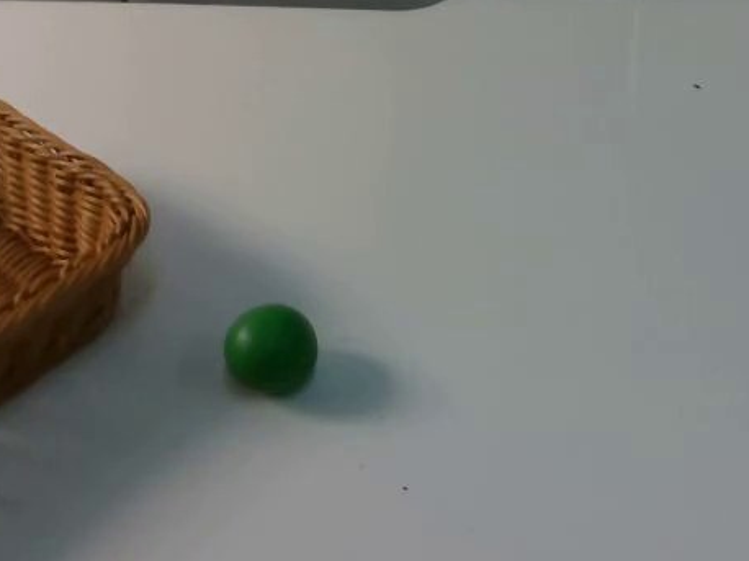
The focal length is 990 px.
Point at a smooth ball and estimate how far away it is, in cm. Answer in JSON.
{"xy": [272, 342], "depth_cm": 47.7}
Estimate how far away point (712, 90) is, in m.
0.68
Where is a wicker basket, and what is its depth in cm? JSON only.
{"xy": [46, 224], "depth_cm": 54.5}
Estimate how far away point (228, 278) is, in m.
0.55
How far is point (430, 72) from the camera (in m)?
0.69
